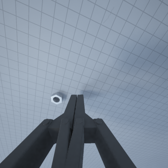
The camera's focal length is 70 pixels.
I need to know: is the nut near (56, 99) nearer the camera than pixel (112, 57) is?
No
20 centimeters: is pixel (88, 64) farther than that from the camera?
No
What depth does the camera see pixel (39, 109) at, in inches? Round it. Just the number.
5
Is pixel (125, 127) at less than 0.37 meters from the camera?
Yes
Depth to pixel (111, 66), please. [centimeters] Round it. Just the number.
9
